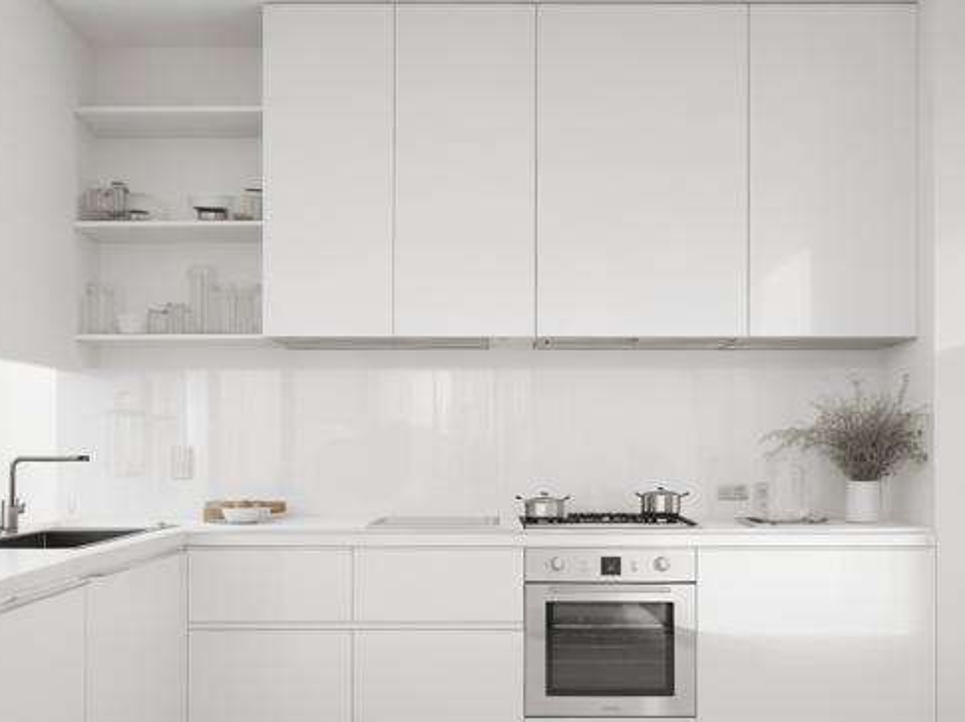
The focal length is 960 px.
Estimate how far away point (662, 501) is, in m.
3.574
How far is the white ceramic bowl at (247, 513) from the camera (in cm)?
341.0
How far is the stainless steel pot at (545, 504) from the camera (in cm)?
355.7
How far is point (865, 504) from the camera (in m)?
3.564
